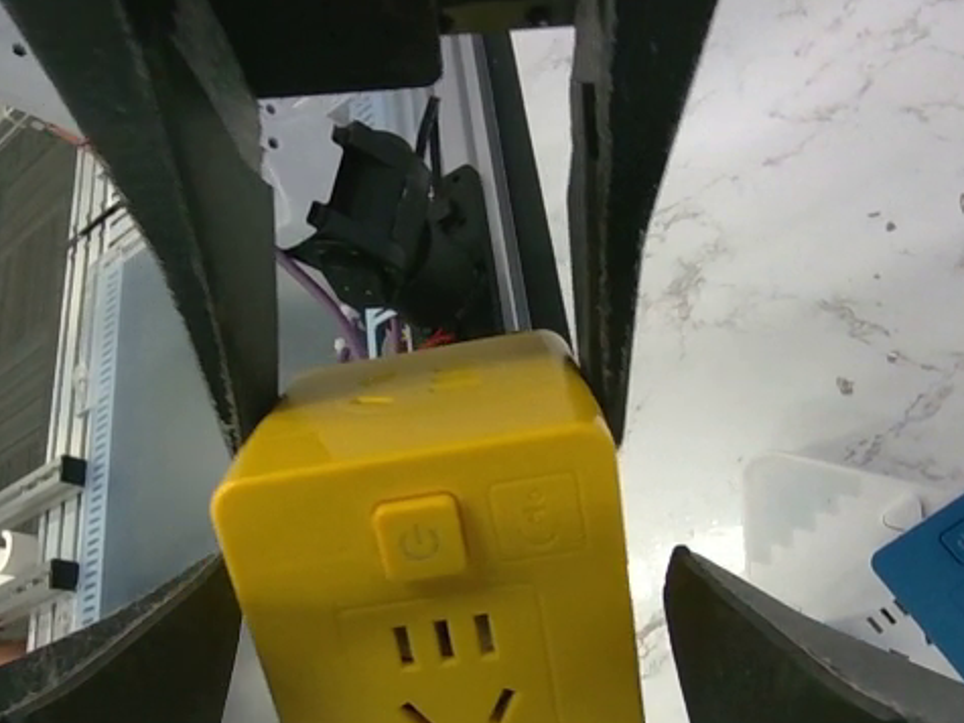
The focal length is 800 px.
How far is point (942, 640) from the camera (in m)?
0.264
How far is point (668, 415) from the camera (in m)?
0.446
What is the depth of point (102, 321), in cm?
86.8
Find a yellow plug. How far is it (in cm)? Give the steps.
Pixel: (419, 527)
Edge pixels: (237, 594), (622, 534)
Size in the image = sqrt((622 - 237)^2 + (594 - 534)^2) = 390 px
Physical size: about 5.8 cm
Depth = focal length * physical size / size in the image = 800 * 5.8 / 390 = 11.9 cm
